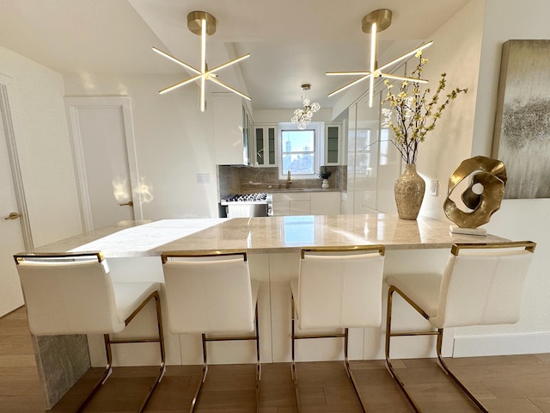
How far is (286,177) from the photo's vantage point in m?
5.23

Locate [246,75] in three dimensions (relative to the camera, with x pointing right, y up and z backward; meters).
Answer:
(-0.37, 1.68, -3.02)

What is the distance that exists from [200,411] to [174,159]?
2.57 meters

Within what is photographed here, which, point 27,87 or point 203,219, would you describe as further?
point 27,87

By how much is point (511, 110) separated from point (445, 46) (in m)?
0.62

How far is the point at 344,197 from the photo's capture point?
4.46 m

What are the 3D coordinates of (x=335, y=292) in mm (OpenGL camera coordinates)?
(275, -392, -1069)

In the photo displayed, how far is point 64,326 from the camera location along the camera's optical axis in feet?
3.55

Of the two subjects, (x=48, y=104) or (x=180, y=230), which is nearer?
(x=180, y=230)

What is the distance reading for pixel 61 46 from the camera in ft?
7.12

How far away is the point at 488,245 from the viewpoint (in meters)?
1.05

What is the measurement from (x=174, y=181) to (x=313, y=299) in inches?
100

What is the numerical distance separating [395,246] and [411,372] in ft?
3.18

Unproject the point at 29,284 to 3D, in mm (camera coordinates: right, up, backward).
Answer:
(-1070, -339, -1028)

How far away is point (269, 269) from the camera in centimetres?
150

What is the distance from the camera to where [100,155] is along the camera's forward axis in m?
2.93

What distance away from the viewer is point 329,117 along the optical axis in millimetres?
4867

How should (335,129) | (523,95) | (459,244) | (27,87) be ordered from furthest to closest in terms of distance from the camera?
1. (335,129)
2. (27,87)
3. (523,95)
4. (459,244)

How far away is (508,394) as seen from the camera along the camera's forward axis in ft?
4.44

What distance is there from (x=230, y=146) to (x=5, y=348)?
2.69 meters

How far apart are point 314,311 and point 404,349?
1.00 metres

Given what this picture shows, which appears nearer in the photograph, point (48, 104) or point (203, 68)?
point (203, 68)

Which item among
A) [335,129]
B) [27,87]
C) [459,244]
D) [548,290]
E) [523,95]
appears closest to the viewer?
[459,244]
